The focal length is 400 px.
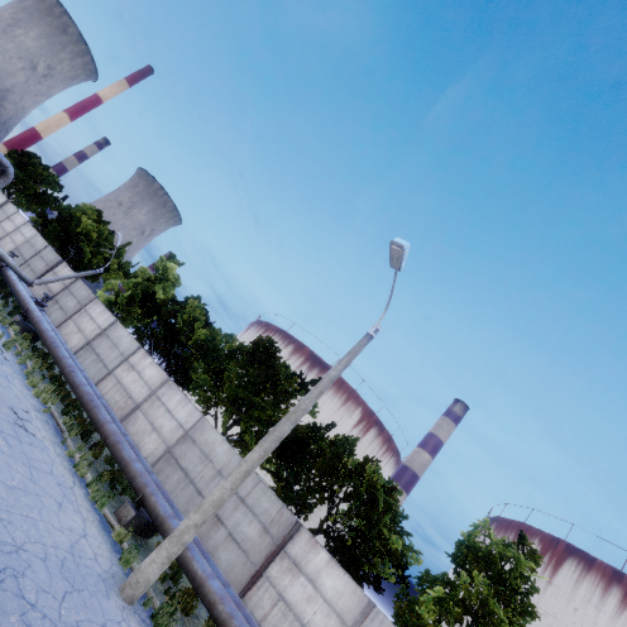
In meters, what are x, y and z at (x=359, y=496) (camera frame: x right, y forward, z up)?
(1.68, 16.35, -7.01)

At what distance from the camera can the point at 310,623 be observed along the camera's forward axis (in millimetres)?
12156

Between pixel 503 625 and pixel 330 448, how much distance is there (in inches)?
315

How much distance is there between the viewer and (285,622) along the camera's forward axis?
1226 centimetres

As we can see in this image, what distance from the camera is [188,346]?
80.7 feet

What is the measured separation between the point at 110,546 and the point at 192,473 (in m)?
5.26

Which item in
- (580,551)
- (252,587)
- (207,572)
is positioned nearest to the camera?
(207,572)

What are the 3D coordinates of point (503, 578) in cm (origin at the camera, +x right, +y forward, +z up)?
(593, 1393, -833)

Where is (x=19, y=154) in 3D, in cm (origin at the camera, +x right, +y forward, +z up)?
(-3113, 3928, 1681)

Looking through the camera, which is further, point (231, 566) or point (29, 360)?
point (29, 360)

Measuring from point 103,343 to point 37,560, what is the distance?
1515 cm

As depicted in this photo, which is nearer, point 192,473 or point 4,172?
point 192,473

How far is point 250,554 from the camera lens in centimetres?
1340

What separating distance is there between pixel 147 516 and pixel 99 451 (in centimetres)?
334

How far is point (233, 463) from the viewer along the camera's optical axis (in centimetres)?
1527

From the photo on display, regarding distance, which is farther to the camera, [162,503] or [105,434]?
[105,434]

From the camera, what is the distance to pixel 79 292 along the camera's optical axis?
2368 cm

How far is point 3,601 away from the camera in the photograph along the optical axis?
18.8ft

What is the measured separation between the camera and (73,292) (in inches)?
936

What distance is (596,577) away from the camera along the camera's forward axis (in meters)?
63.5

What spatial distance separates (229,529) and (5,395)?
8.31 meters

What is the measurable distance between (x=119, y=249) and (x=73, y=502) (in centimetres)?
2865

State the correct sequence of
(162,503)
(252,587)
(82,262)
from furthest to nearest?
1. (82,262)
2. (252,587)
3. (162,503)
